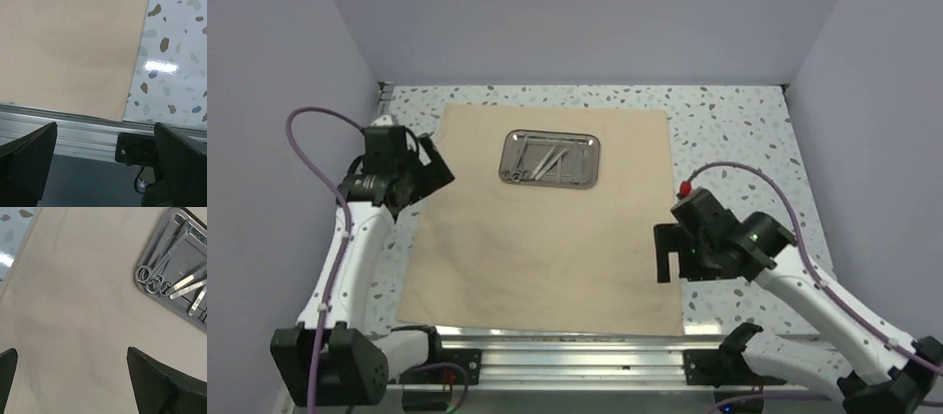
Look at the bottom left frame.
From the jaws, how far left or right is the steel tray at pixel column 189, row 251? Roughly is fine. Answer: Right 21cm
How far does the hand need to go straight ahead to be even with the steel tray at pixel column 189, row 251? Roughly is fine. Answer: 25cm
